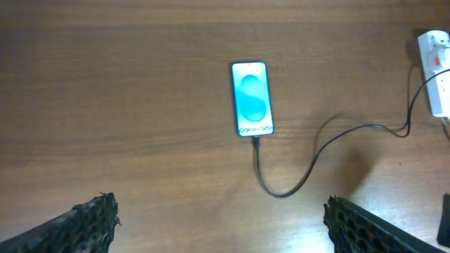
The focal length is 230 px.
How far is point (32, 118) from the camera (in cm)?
42.9
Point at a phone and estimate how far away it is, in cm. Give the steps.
Pixel: (249, 72)
Edges: (248, 63), (256, 135)
Size in the image = √((256 - 248)² + (135 - 63)²) = 72 px
Physical size ≈ 15.6 cm
Depth = focal length × physical size / size in the image = 230 × 15.6 / 72 = 49.8 cm
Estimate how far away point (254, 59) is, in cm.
50.5
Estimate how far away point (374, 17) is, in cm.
56.3
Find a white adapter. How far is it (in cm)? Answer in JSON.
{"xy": [433, 39], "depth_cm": 53.8}
